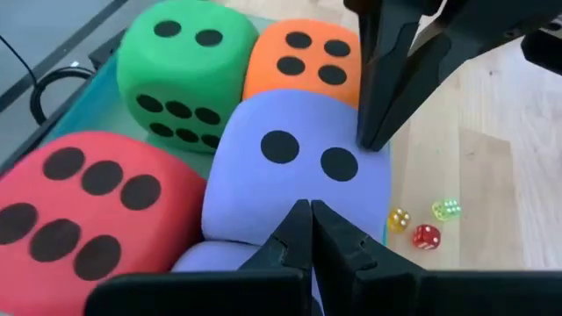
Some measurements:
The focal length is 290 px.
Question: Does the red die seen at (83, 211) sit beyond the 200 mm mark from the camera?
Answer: No

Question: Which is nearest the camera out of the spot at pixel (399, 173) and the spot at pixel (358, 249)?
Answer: spot at pixel (358, 249)

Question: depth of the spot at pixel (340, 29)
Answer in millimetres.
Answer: 167

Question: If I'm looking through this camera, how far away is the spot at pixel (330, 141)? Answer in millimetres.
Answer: 114

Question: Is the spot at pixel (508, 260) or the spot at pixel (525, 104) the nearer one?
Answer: spot at pixel (508, 260)

